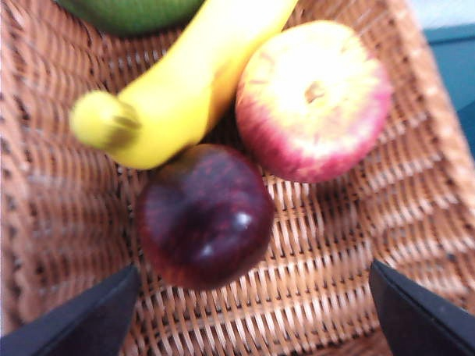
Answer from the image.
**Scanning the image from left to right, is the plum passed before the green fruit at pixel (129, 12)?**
no

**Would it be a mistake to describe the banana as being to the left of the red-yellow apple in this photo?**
no

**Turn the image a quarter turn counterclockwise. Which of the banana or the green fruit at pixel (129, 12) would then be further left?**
the green fruit

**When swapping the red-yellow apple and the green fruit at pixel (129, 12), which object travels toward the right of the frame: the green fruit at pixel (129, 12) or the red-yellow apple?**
the green fruit

